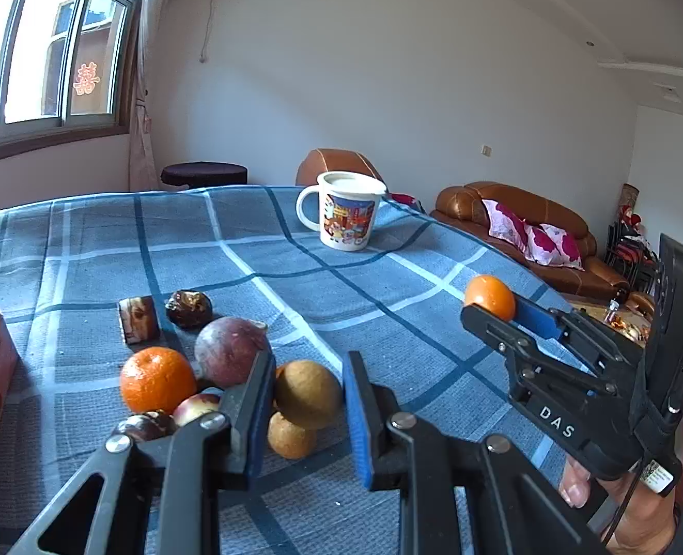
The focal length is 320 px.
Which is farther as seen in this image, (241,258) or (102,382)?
(241,258)

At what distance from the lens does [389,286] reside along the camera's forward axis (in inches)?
14.96

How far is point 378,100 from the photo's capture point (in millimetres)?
2232

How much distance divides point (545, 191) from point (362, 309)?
345.5 cm

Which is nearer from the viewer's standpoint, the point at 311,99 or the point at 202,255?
the point at 202,255

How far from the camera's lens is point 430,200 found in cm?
266.9

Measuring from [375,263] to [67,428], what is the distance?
1.281 feet

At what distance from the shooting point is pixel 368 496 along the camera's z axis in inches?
5.50

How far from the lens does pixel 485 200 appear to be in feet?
7.658

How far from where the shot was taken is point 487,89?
226.9 cm

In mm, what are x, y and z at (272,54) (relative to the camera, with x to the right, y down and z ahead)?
(-479, -1722, 1941)

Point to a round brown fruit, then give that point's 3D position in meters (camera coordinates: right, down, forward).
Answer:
(307, 395), at (-0.011, 0.041, 0.103)

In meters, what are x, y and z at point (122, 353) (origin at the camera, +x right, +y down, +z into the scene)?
(-0.161, 0.057, 0.188)

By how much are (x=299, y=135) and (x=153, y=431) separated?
247.2 centimetres

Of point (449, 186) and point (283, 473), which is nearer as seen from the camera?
point (283, 473)

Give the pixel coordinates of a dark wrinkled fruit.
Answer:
[188, 308]

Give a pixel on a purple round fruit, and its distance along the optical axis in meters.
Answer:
[230, 351], 0.167 meters

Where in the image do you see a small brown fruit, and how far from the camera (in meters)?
(292,436), 0.147 meters

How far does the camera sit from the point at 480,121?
7.870 feet

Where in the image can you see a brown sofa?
[552,210]

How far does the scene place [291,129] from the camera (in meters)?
2.245

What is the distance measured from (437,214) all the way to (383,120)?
889 mm
